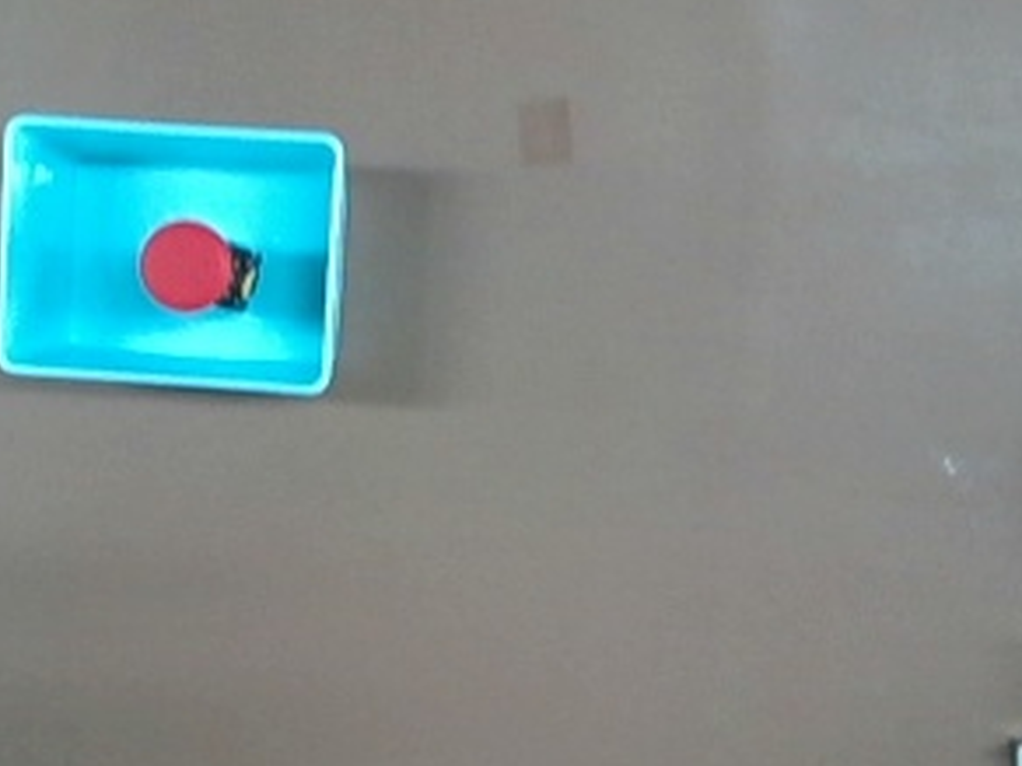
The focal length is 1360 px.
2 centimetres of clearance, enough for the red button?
no
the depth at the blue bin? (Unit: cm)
around 62.8 centimetres
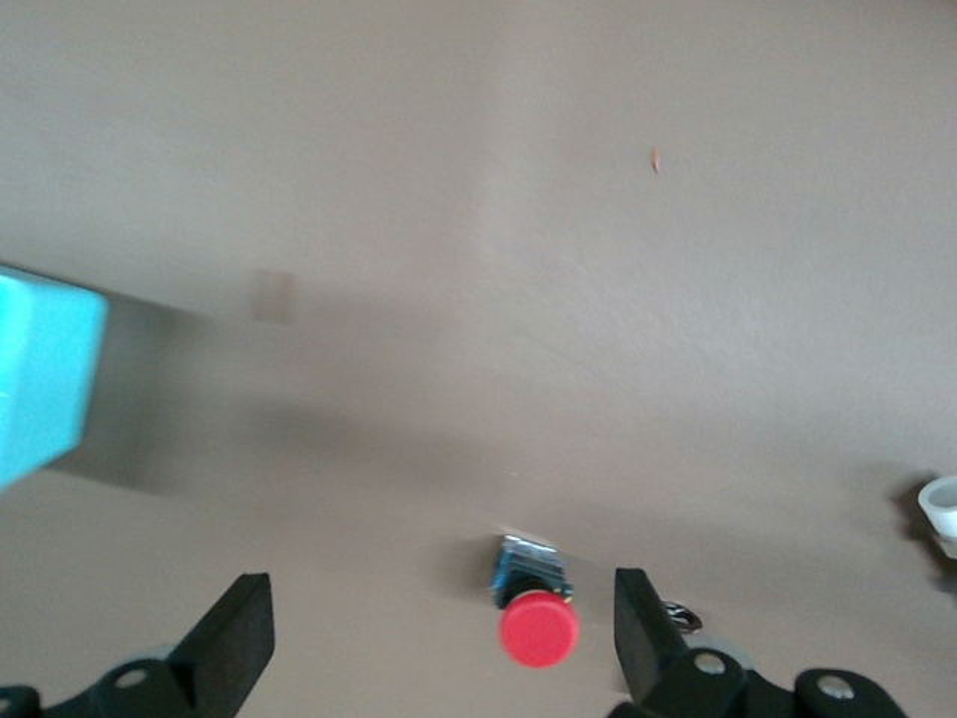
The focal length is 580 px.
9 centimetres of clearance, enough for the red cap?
yes
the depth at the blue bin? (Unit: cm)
around 28.3 centimetres
